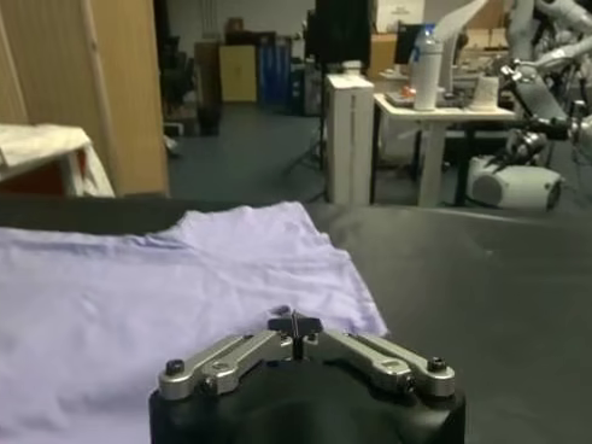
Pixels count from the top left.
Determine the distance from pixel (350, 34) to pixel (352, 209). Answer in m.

Just about 1.67 m.

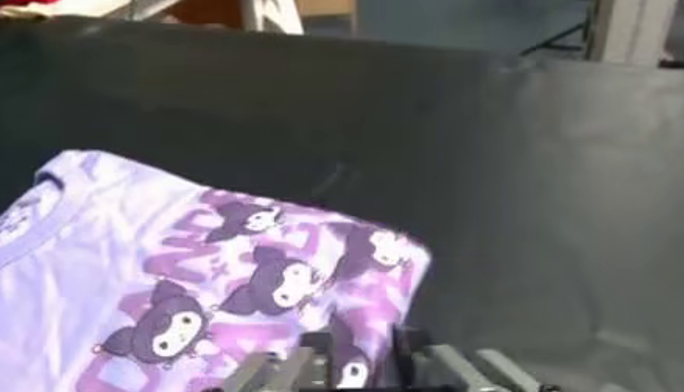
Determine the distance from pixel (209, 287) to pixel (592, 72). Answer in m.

Just about 0.40 m.

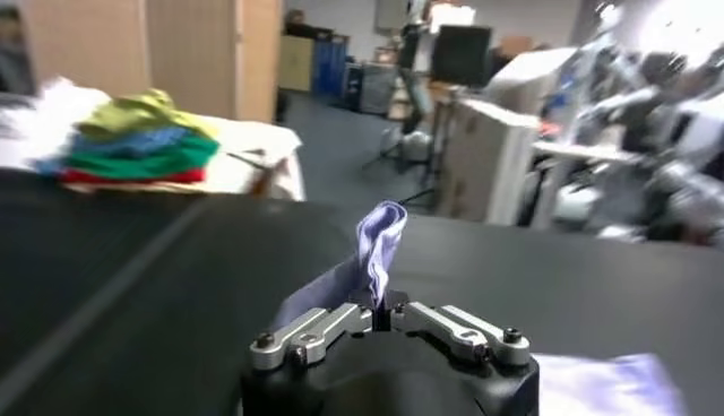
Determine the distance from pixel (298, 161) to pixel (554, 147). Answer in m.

Just about 2.43 m.

